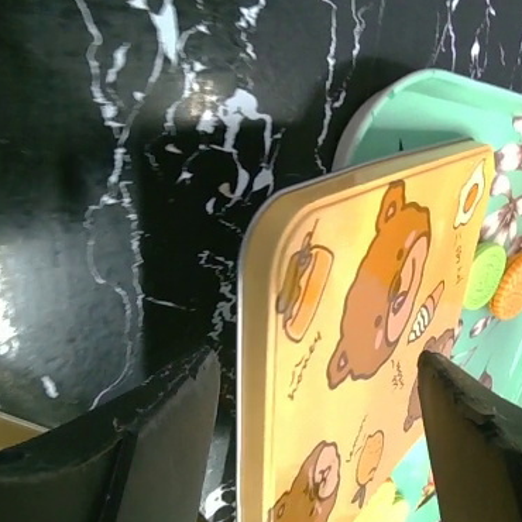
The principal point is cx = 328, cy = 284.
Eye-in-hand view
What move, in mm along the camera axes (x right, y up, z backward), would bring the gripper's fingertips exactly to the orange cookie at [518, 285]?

[128, 19, -216]

